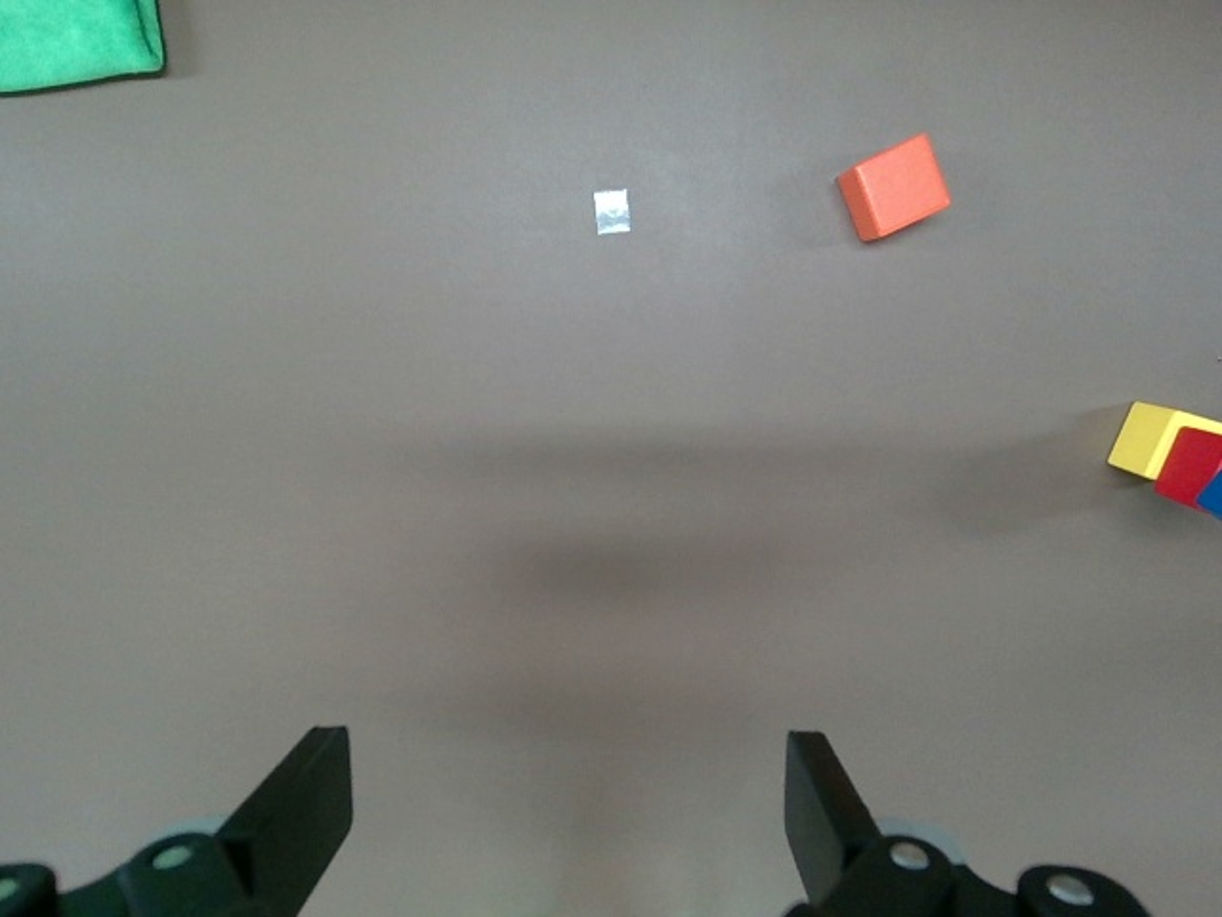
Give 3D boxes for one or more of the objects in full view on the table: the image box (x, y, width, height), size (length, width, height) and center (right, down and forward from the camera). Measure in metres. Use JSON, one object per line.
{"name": "orange block", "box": [838, 134, 113, 107], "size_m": [0.058, 0.049, 0.051], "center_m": [0.186, -0.180, 0.500]}

